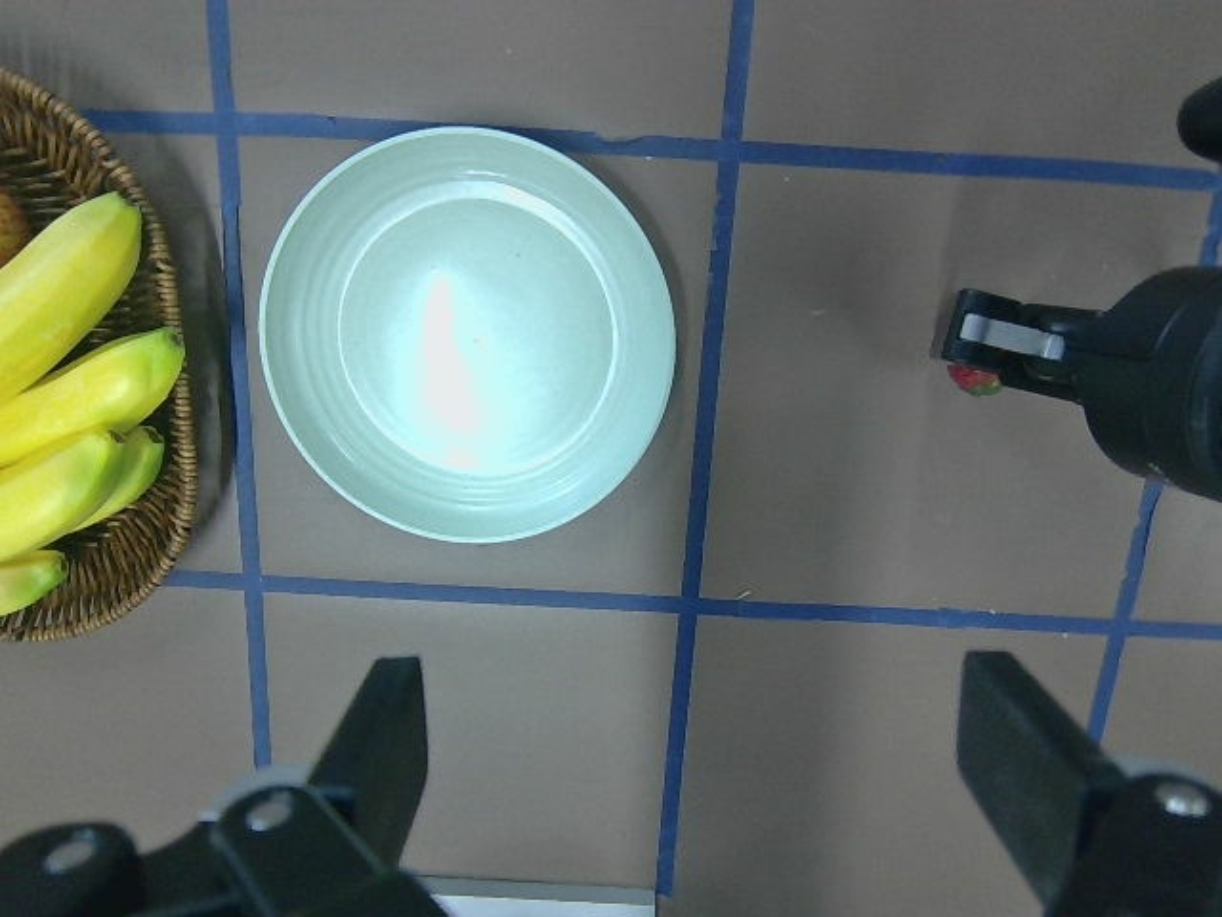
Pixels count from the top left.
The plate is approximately 7.8 in in width.
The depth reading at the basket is 16.2 in.
